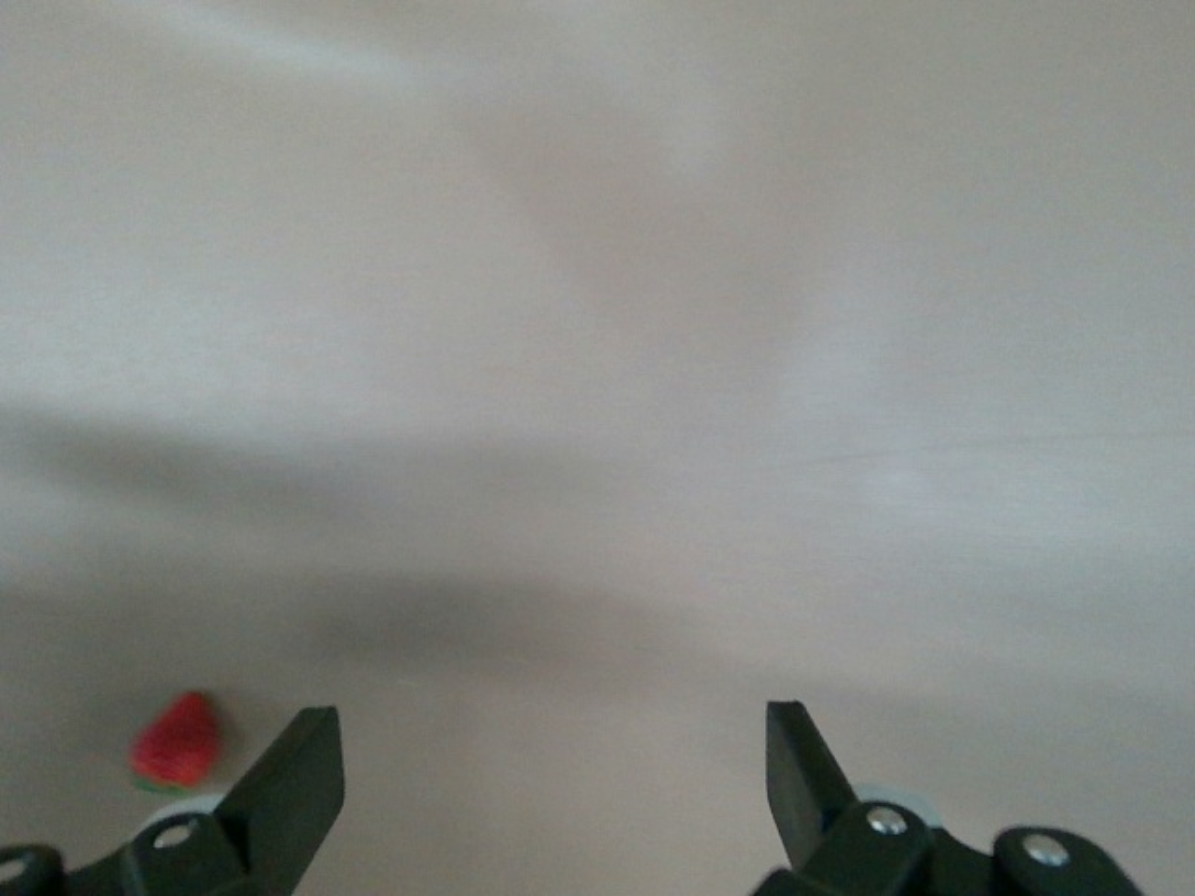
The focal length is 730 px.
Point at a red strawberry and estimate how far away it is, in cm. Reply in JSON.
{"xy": [176, 751], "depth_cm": 30.1}
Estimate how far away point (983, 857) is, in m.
0.102
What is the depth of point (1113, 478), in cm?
29.0
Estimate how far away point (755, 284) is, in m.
0.301
